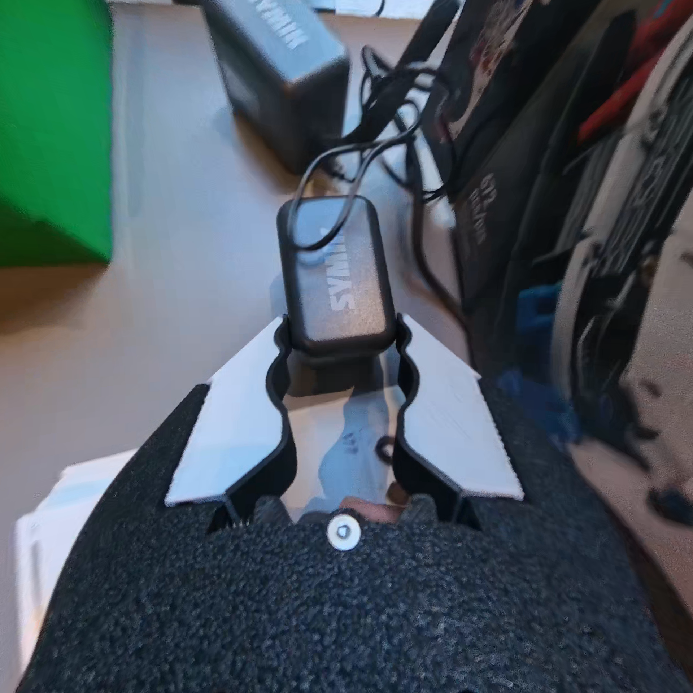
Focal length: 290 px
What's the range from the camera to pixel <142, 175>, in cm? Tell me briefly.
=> From where the picture was taken, pixel <142, 175> is about 18.4 cm away.
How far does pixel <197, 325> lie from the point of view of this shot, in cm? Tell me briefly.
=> Measured from the camera, pixel <197, 325> is 17.4 cm away.
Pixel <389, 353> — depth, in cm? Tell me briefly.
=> Pixel <389, 353> is at a depth of 18.5 cm.
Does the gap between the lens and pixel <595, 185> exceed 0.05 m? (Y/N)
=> Y
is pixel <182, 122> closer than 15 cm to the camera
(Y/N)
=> N
